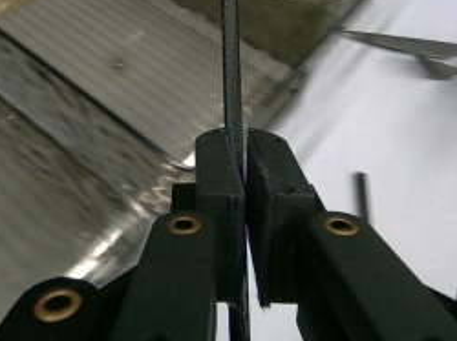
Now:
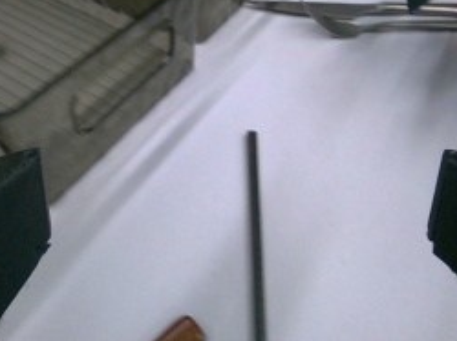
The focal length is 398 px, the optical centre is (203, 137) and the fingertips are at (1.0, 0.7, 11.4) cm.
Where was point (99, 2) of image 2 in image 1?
[212, 23]
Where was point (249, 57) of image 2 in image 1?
[351, 92]
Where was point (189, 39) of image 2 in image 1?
[308, 77]
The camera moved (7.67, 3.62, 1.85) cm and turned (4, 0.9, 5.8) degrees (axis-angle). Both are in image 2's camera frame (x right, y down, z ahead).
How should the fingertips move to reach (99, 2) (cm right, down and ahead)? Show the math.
In image 1: (212, 23)
Lens distortion: small
With the camera's turn undone = (212, 23) rotated by (-4, -0.9, -5.8) degrees = (196, 52)
Disparity in x = 196 − 99 = 97 px
Pixels from centre = 196 − 203 = -7 px
Depth = (focal length × move right − pixels from centre × move ahead) / disparity = (398 × 7.67 − (-7) × 1.85) / 97 = (3052.66 − (-12.95)) / 97 = 3065.61 / 97 = 31.6 cm
Right of the camera = (x − centre x) × depth / focal length = (99 − 203) × 31.6 / 398 = -8.3 cm
Down from the camera = (y − centre y) × depth / focal length = (2 − 137) × 31.6 / 398 = -10.7 cm
From the fingertips = (right, down, depth) − fingertips = (-8.3, -10.7, 31.6) − (1.0, 0.7, 11.4) = (-9.3, -11.4, 20.2) cm
Is that point where the fingertips would close? no
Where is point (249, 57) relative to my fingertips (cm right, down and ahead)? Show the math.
In image 1: (351, 92)
Lens distortion: small
With the camera's turn undone = (351, 92) rotated by (-4, -0.9, -5.8) degrees = (339, 106)
Disparity in x = 339 − 249 = 90 px
Pixels from centre = 339 − 203 = 136 px
Depth = (focal length × move right − pixels from centre × move ahead) / disparity = (398 × 7.67 − 136 × 1.85) / 90 = (3052.66 − 251.6) / 90 = 2801.06 / 90 = 31.1 cm
Right of the camera = (x − centre x) × depth / focal length = (249 − 203) × 31.1 / 398 = 3.6 cm
Down from the camera = (y − centre y) × depth / focal length = (57 − 137) × 31.1 / 398 = -6.3 cm
From the fingertips = (right, down, depth) − fingertips = (3.6, -6.3, 31.1) − (1.0, 0.7, 11.4) = (2.6, -7.0, 19.7) cm
Is that point where the fingertips would close? no
